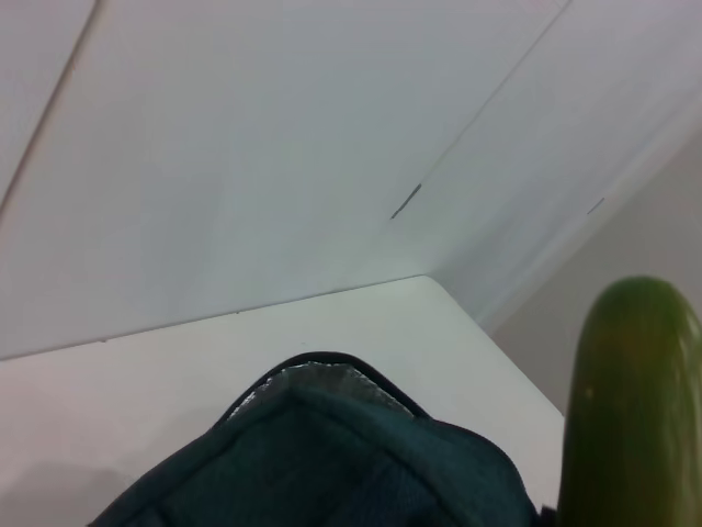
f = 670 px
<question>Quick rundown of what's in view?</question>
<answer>A dark teal fabric bag with a silvery lining, a rounded green object at the right edge, a white surface and pale walls or panels.</answer>
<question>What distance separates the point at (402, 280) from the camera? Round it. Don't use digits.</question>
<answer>eighty centimetres</answer>
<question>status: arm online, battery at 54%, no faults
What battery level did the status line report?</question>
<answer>The battery was reported at 54%.</answer>
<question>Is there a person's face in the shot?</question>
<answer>No, none visible.</answer>
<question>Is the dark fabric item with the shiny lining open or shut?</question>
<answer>It looks open.</answer>
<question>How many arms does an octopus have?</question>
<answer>An octopus has eight arms.</answer>
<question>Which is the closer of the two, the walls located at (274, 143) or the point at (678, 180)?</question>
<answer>the walls located at (274, 143)</answer>
